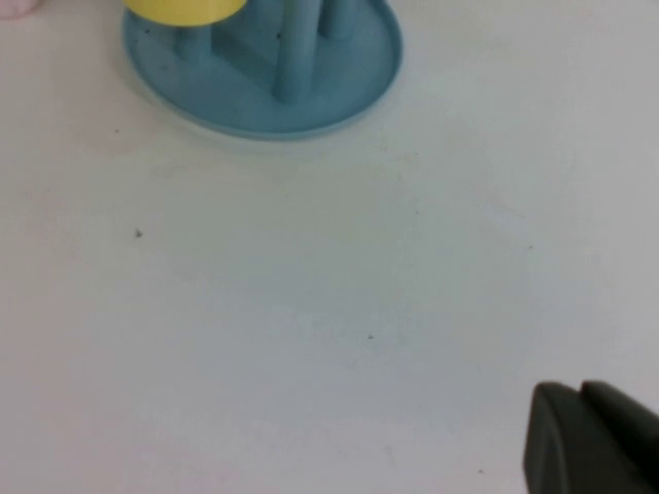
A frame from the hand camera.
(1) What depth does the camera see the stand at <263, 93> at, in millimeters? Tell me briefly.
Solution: The stand at <263, 93> sits 401 mm from the camera.
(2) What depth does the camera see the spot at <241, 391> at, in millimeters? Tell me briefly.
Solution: The spot at <241, 391> sits 305 mm from the camera.
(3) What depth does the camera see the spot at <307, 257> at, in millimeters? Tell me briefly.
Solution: The spot at <307, 257> sits 349 mm from the camera.
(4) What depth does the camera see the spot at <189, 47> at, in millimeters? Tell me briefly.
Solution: The spot at <189, 47> sits 400 mm from the camera.
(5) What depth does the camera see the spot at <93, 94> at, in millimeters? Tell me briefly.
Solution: The spot at <93, 94> sits 385 mm from the camera.
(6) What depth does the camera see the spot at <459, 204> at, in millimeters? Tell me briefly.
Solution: The spot at <459, 204> sits 385 mm from the camera.
